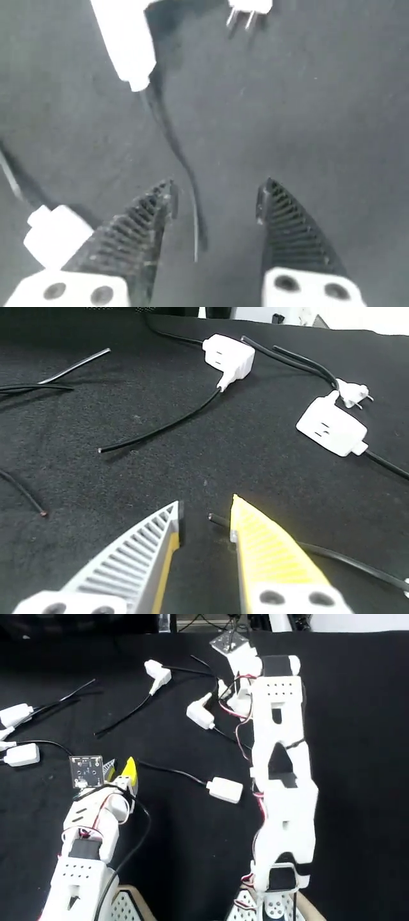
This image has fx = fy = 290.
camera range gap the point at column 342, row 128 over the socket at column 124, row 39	5 cm
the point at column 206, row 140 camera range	20 cm
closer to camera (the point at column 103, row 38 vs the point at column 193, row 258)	the point at column 103, row 38
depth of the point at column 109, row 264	8 cm
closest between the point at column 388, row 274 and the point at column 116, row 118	the point at column 116, row 118
